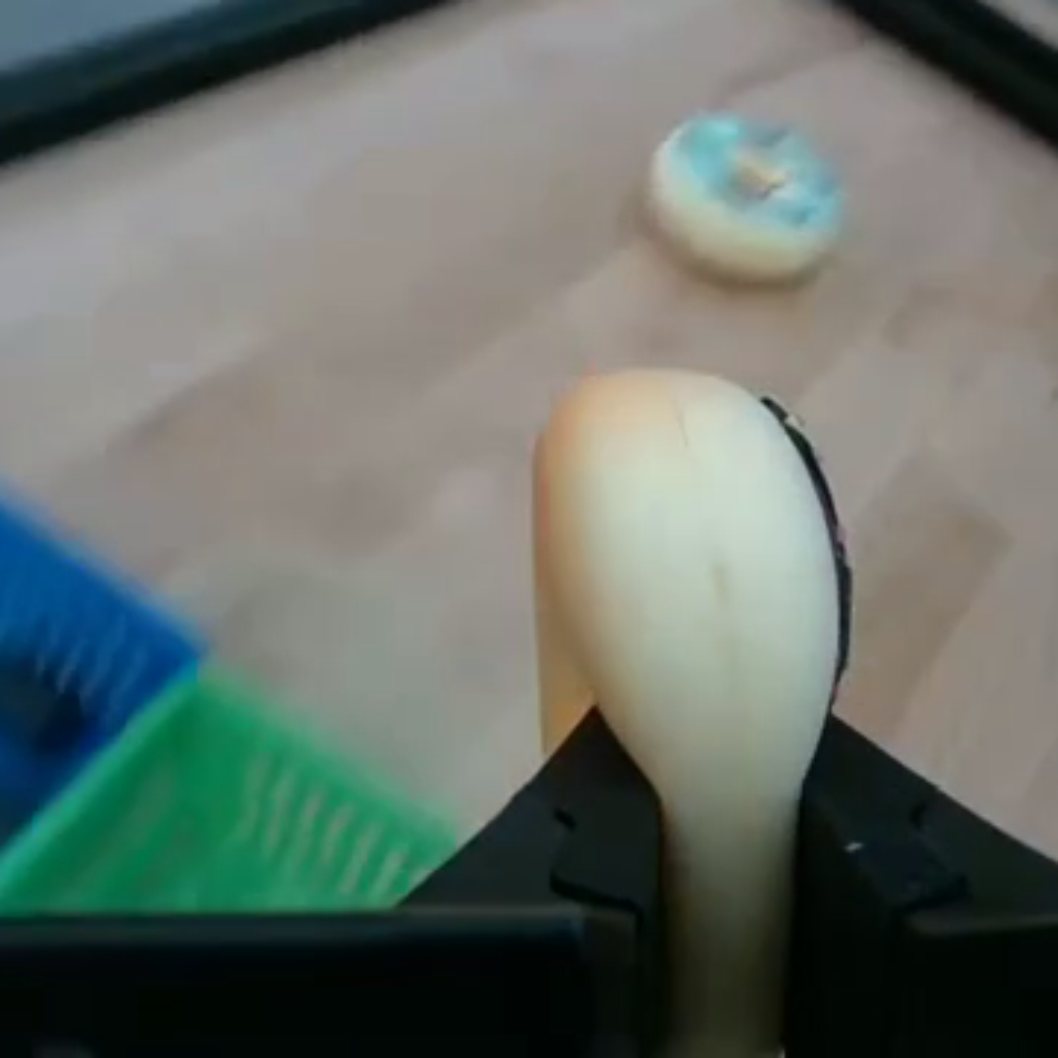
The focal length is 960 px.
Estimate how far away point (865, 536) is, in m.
0.338
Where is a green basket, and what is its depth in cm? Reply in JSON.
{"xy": [221, 818], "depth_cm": 21.1}
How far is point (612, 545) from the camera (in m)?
0.085
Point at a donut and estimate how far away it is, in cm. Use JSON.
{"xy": [745, 186], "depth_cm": 38.4}
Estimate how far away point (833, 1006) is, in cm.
7.2
